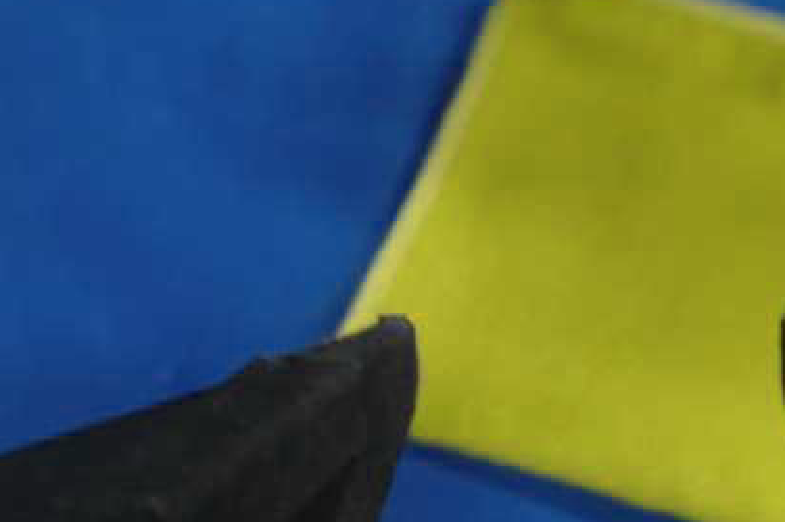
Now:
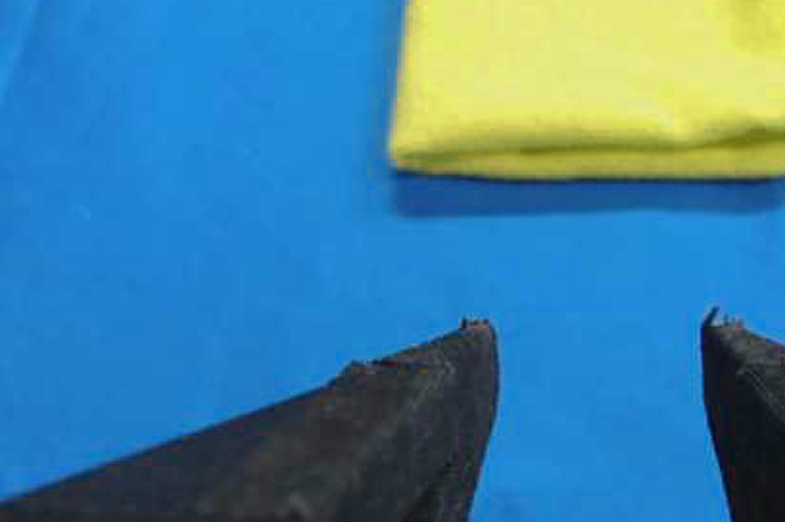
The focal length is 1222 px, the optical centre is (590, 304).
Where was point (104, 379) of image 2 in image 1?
out of view
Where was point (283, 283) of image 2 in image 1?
out of view
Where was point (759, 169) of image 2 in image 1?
out of view
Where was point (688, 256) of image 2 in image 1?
out of view
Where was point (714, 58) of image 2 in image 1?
out of view
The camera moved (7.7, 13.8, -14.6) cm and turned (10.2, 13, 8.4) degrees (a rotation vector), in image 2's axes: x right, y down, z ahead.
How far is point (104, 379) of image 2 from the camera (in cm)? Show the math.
Match in image 1: out of view, so can't triangulate
Depth by eye ≈ 33.8 cm
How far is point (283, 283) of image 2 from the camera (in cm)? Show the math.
Match in image 1: out of view, so can't triangulate
Depth by eye ≈ 35.8 cm
